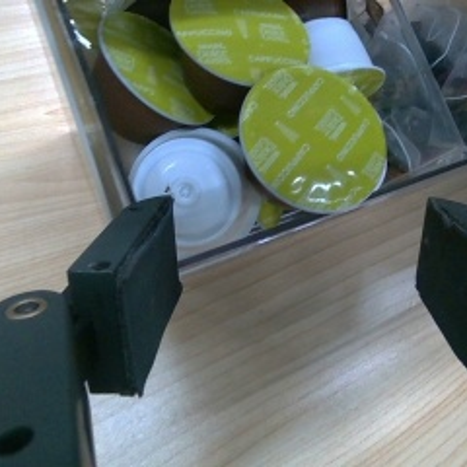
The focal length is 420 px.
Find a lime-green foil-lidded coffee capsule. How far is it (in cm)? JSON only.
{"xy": [314, 143], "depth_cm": 13.9}
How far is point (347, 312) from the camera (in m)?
0.20
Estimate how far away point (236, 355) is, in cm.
18.6
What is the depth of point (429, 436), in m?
0.17
